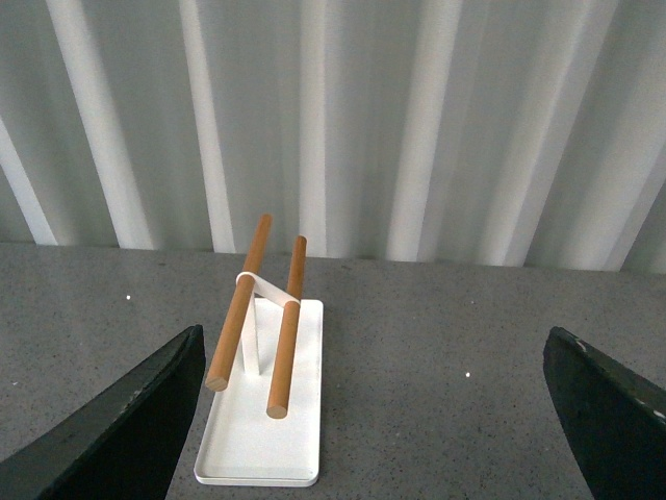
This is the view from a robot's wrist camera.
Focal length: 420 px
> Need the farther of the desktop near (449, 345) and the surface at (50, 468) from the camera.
the desktop near (449, 345)
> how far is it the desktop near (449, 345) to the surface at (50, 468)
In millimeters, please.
approximately 495 mm
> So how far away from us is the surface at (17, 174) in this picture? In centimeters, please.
approximately 59.8 cm
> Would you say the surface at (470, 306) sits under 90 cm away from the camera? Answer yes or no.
yes
